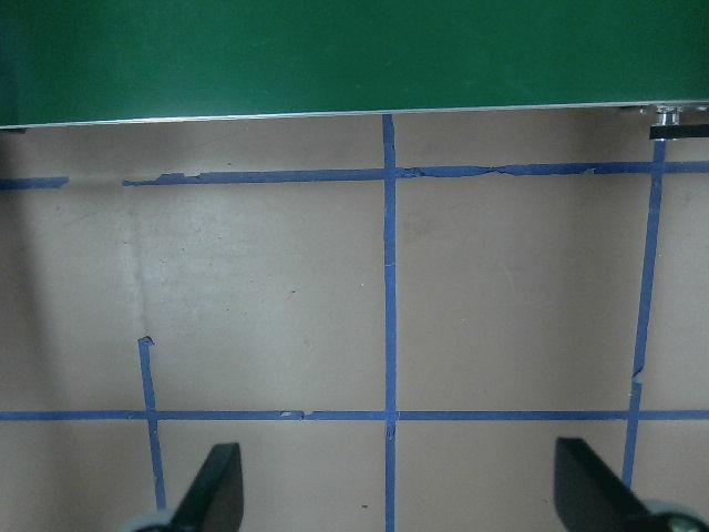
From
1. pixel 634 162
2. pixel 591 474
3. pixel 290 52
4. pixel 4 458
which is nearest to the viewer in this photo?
pixel 591 474

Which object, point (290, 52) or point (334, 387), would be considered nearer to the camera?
point (290, 52)

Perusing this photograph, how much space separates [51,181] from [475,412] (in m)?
0.46

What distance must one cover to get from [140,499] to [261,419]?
167 millimetres

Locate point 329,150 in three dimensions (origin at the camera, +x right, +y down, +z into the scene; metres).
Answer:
(-0.027, -0.104, 0.463)

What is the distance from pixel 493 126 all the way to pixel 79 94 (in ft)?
1.11

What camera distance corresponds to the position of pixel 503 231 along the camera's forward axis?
472 mm

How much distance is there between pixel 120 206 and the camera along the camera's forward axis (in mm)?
482

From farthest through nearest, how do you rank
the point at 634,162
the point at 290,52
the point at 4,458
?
the point at 4,458 > the point at 634,162 > the point at 290,52

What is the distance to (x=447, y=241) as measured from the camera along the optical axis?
1.562ft

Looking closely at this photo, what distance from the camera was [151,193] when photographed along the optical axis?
0.48 metres

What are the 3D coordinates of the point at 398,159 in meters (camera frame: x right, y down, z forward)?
(0.035, -0.096, 0.463)

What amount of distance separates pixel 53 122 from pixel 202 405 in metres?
0.29

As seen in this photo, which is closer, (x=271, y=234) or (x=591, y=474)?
(x=591, y=474)

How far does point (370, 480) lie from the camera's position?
53.0cm

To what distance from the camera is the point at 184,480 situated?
54.0cm

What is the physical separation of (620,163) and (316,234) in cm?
28.1

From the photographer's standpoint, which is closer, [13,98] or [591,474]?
[591,474]

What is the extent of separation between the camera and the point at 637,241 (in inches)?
18.46

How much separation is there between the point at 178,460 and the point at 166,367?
0.10 meters

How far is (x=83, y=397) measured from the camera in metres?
0.53

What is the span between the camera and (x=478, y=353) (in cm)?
49.7

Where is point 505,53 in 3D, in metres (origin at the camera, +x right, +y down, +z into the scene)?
(0.107, -0.154, 0.373)
